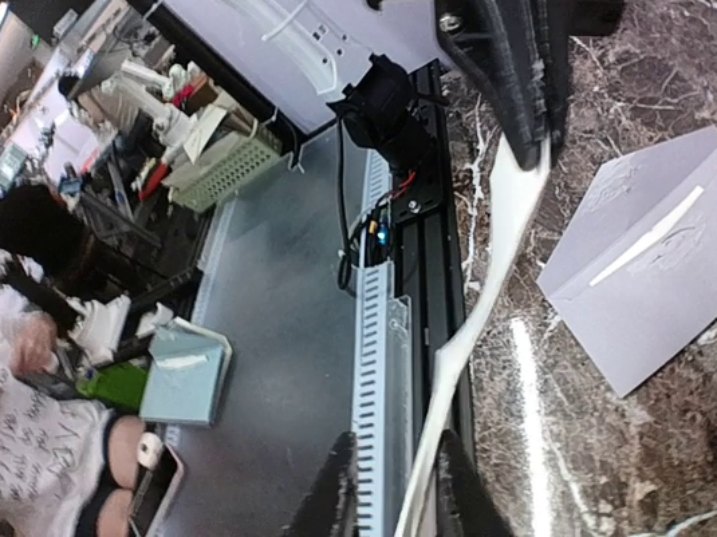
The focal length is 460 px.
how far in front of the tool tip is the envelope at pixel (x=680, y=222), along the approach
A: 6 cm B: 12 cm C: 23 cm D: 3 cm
C

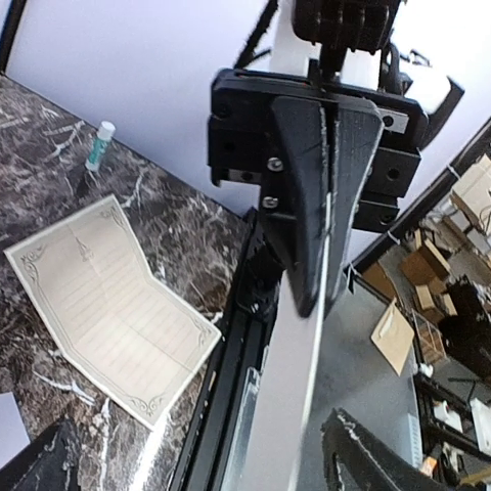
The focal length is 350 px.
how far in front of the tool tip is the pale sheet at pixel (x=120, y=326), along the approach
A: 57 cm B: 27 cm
B

